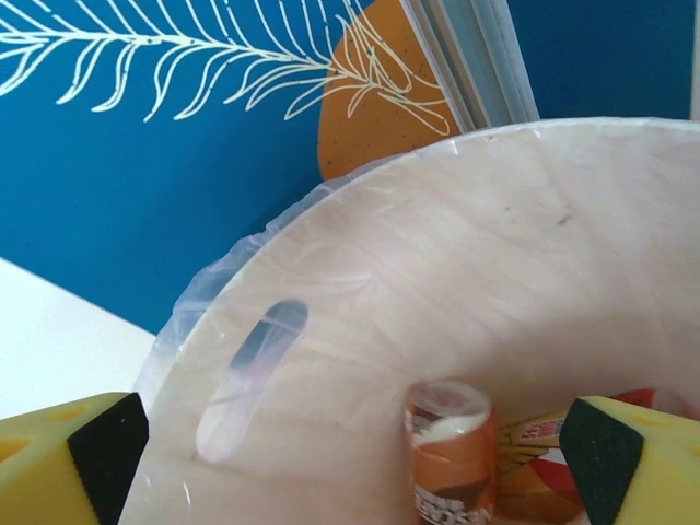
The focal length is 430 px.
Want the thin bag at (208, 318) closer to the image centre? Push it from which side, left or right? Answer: left
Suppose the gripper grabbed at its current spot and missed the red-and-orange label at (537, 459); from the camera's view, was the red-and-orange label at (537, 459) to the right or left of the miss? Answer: right
